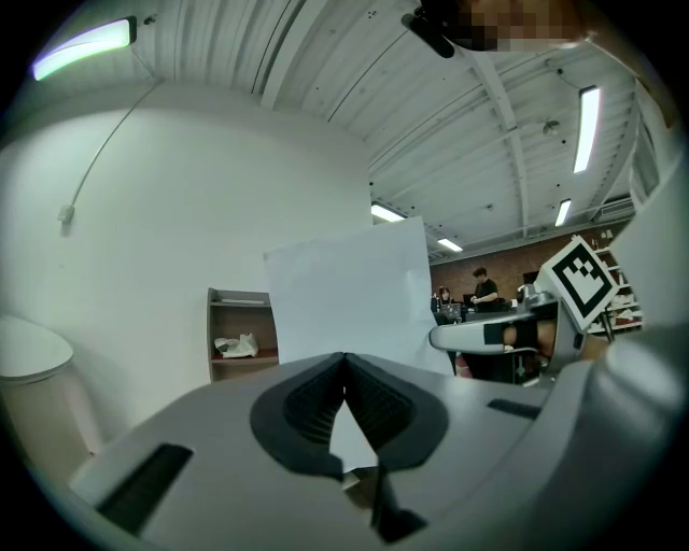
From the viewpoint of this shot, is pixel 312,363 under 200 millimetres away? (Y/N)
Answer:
Y.
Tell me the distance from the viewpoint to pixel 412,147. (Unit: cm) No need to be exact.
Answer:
150 centimetres.
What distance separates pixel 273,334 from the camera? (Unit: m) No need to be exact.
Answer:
0.72 metres.
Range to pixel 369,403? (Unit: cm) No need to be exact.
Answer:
8 centimetres.
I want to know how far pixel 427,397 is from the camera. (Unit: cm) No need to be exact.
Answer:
5 centimetres.
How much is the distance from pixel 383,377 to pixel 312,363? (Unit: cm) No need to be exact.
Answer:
4 centimetres.
